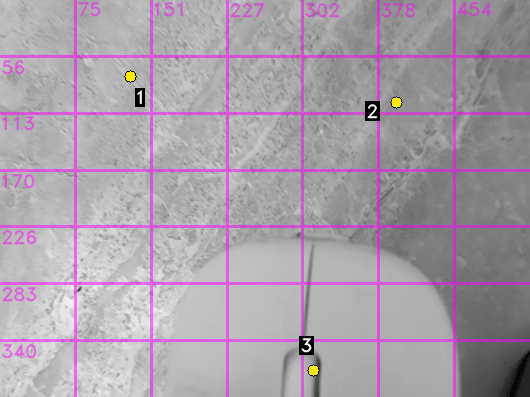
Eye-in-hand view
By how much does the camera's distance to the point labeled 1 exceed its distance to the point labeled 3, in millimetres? 99mm
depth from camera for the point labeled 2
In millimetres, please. 134mm
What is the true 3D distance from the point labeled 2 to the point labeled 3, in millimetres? 91mm
